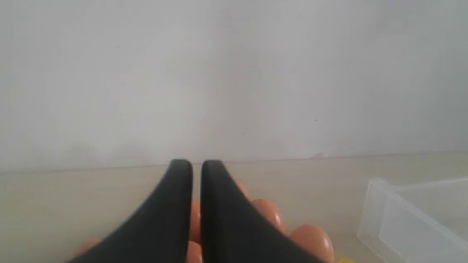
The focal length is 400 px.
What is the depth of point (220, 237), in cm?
7.3
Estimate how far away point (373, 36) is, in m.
0.600
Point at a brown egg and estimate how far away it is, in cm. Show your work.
Location: (309, 237)
Opposite edges: (296, 227), (333, 252)
Apparent size = sqrt((333 - 296)^2 + (252 - 227)^2) = 45 px
True size ≈ 3.5 cm
Depth = focal length * true size / apparent size = 400 * 3.5 / 45 = 31.1 cm
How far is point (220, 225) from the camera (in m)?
0.077
